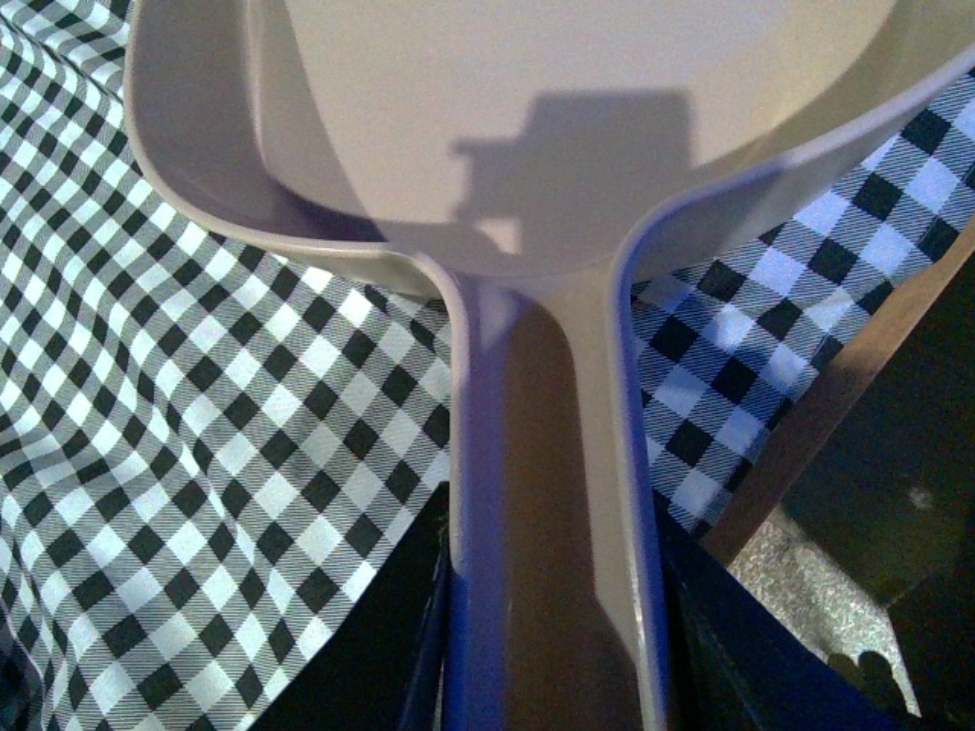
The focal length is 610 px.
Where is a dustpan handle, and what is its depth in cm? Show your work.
Position in the image: (556, 646)
Edges: (452, 502), (651, 498)
Apparent span = √((651 - 452)² + (502 - 498)²) = 199 px
True span ≈ 2.7 cm
Distance = focal length × true span / apparent span = 610 × 2.7 / 199 = 8.3 cm
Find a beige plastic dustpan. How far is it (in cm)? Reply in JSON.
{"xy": [512, 159], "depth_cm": 17.3}
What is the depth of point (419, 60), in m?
0.19
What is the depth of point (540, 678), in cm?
8.7
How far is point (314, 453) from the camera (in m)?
0.19
